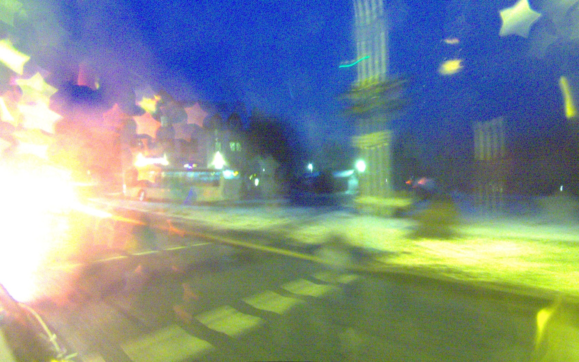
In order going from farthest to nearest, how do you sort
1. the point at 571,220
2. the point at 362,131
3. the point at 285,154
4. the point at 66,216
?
1. the point at 285,154
2. the point at 66,216
3. the point at 571,220
4. the point at 362,131

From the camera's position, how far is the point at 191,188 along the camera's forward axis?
2483 cm

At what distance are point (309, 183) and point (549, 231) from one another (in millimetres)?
38886

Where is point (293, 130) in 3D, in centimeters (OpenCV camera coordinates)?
(166, -949, 5938)

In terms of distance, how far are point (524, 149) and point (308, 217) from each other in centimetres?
2195

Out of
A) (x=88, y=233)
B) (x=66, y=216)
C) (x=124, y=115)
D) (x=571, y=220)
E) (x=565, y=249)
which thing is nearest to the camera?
(x=565, y=249)

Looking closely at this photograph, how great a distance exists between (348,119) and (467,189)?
65.1 m

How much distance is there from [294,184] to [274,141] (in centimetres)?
2372

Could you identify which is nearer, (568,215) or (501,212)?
(568,215)

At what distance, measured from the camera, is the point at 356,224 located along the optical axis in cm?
1116

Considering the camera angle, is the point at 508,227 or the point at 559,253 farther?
the point at 508,227

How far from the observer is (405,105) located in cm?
538

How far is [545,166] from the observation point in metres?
24.6

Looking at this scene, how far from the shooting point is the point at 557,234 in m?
8.88

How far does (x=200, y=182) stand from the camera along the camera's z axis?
2434 centimetres

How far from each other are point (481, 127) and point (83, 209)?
64.8 ft

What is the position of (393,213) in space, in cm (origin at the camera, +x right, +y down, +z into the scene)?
(522, 157, 1442)

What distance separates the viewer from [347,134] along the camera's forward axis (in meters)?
6.18

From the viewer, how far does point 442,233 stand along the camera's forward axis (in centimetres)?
714

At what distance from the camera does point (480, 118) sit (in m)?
7.26

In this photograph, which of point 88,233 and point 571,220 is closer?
point 88,233

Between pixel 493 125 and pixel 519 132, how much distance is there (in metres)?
23.5

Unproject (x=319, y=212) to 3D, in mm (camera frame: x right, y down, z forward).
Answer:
(2030, 1820, 17549)
